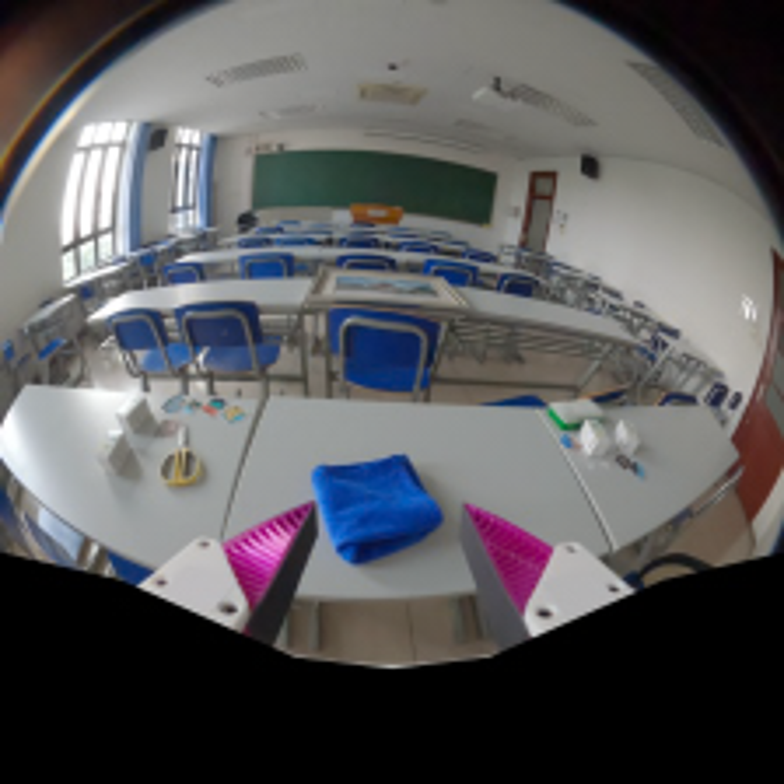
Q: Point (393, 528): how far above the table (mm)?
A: 44 mm.
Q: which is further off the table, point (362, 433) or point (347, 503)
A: Point (347, 503).
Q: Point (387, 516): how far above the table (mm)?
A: 46 mm.
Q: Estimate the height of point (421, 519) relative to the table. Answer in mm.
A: 43 mm.
